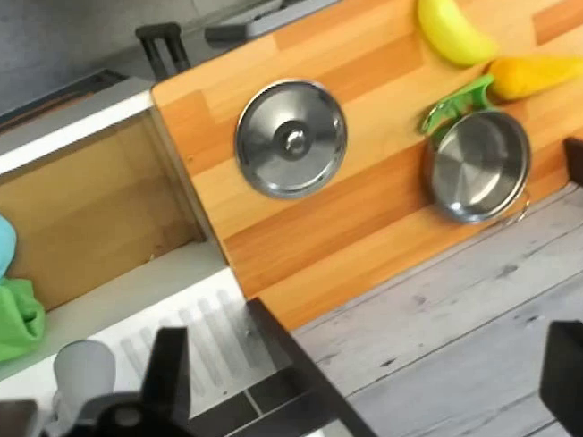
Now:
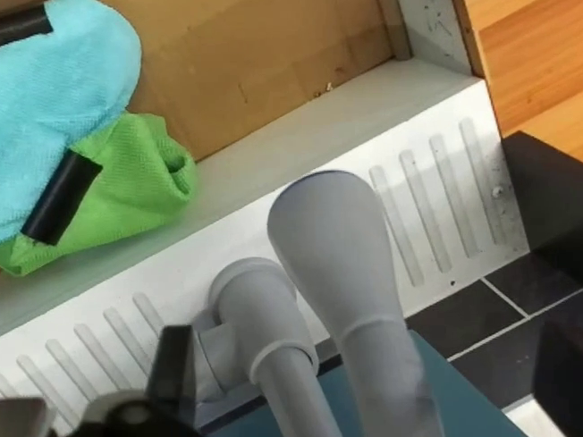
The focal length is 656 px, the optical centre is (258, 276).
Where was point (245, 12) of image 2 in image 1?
[90, 212]
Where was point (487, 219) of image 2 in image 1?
[243, 351]
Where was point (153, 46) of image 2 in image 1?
[26, 234]
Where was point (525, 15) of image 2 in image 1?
[251, 231]
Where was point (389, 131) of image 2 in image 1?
[171, 297]
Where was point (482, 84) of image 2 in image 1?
[228, 269]
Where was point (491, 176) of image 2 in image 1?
[242, 324]
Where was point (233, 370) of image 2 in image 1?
out of view
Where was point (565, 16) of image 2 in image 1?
[277, 231]
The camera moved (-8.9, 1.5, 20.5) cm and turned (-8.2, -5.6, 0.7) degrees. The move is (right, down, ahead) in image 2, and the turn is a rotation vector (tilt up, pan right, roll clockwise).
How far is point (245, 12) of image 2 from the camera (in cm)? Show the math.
Match in image 1: (90, 212)
Lens distortion: small
Without the rotation = (90, 212) rotated by (8.2, 5.6, -0.7) degrees = (152, 119)
Parallax in y = 119 − 12 = 107 px
Pixels from centre = 119 − 276 = -157 px
Depth = (focal length × move down − pixels from centre × move ahead) / parallax = (656 × 1.5 − (-157) × 20.5) / 107 = (984 − (-3218.5)) / 107 = 4202.5 / 107 = 39.3 cm
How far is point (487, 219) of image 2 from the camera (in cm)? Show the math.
Match in image 1: (243, 351)
Lens distortion: small
Without the rotation = (243, 351) rotated by (8.2, 5.6, -0.7) degrees = (308, 257)
Parallax in x = 308 − 487 = -179 px
Pixels from centre = 308 − 258 = 50 px
Depth = (focal length × move right − pixels from centre × move ahead) / parallax = (656 × (-8.9) − 50 × 20.5) / (-179) = (-5838.4 − 1025) / (-179) = -6863.4 / (-179) = 38.3 cm
